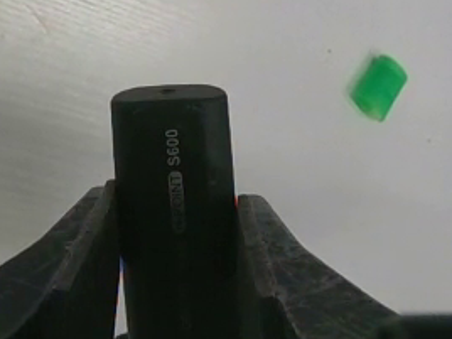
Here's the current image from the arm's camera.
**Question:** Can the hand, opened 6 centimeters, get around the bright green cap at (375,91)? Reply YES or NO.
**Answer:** YES.

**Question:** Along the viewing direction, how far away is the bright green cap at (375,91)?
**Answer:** 38 centimeters.

